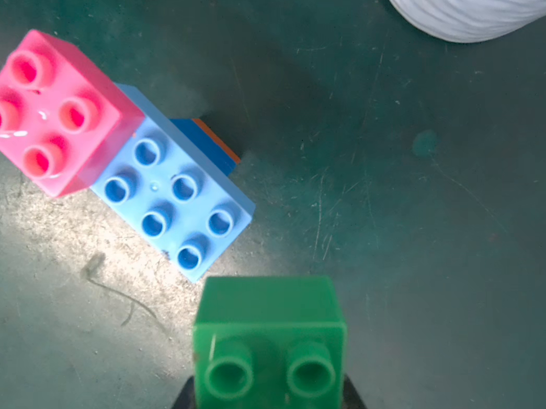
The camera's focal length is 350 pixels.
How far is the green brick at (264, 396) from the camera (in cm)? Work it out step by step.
Physical size ≈ 2.9 cm
Opposite edges: (196, 396), (341, 396)
Size in pixels = 341 - 196 = 145 px
Distance from the camera = focal length × physical size / size in pixels = 350 × 2.9 / 145 = 7.0 cm
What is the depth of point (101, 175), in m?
0.119
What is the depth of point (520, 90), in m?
0.190
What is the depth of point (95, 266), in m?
0.214
